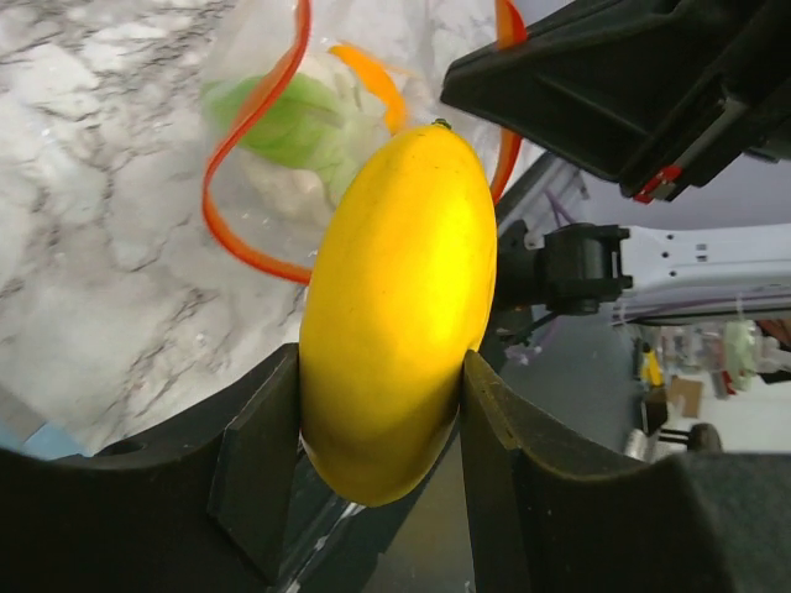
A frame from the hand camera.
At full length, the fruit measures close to 11.4 cm.
